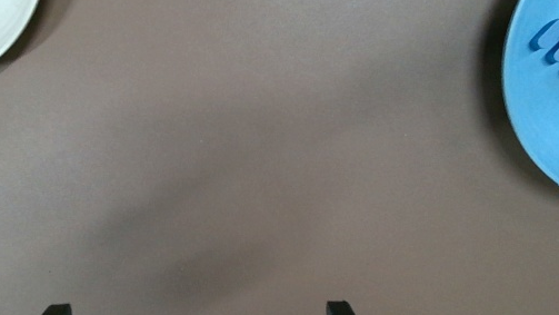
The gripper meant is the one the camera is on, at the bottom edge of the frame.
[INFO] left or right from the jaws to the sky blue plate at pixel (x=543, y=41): right
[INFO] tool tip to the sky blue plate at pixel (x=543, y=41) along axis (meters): 0.12
